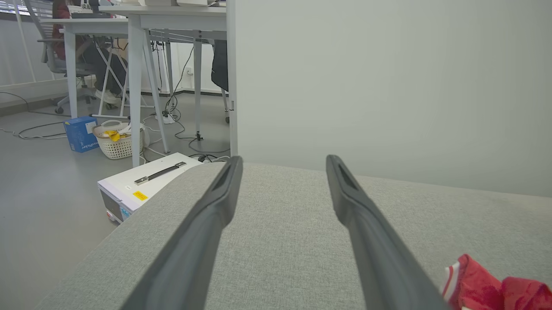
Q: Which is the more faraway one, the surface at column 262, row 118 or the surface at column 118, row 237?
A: The surface at column 262, row 118
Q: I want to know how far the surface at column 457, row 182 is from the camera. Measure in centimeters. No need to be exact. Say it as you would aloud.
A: Sixty-one centimetres
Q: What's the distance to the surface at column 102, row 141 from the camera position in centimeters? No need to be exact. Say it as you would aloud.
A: One hundred eight centimetres
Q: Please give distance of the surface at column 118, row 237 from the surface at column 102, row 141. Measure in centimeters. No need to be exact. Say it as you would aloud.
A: One hundred six centimetres
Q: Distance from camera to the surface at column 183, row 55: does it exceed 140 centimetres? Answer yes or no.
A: Yes
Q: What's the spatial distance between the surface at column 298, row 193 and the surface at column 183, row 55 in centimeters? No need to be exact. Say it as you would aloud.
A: Two hundred fifty-eight centimetres
